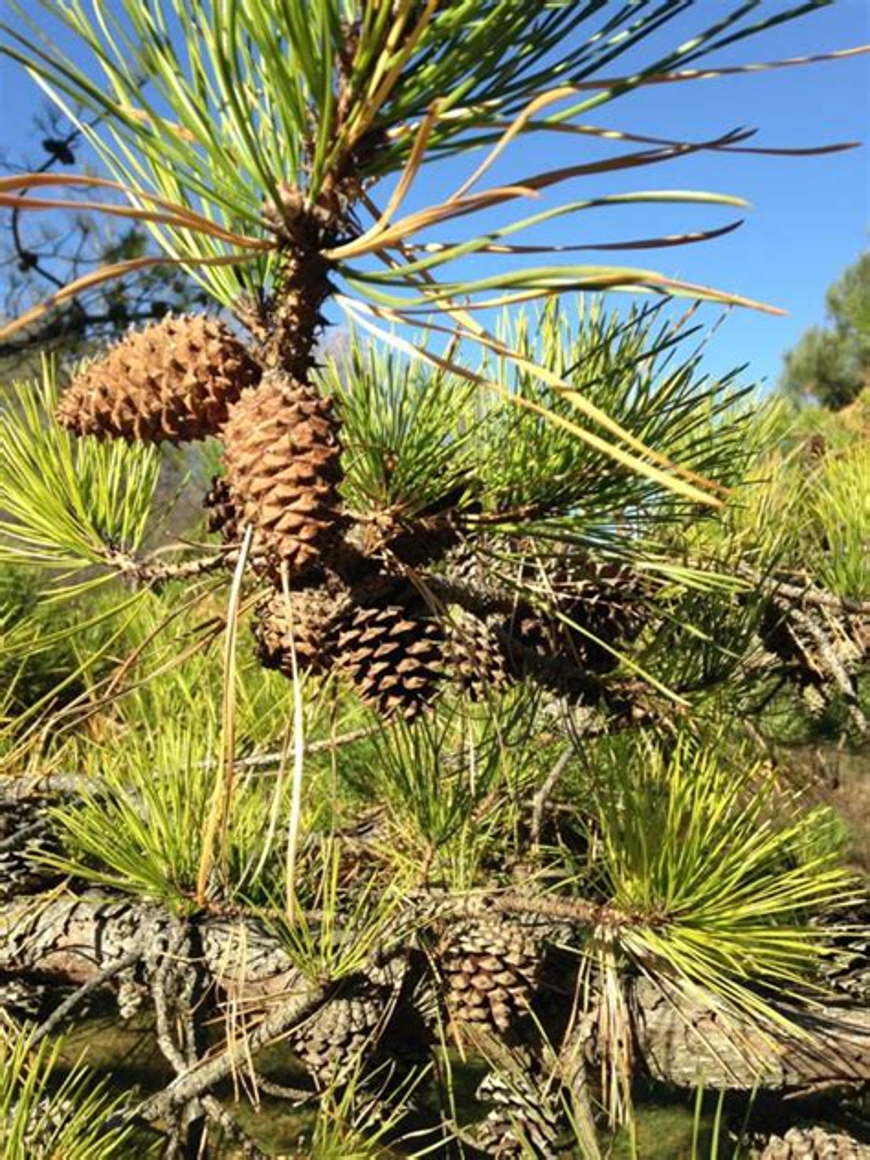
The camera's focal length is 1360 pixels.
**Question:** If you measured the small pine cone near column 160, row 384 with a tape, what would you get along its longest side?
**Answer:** 6.9 centimetres.

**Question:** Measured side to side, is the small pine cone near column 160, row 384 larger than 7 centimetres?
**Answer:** No.

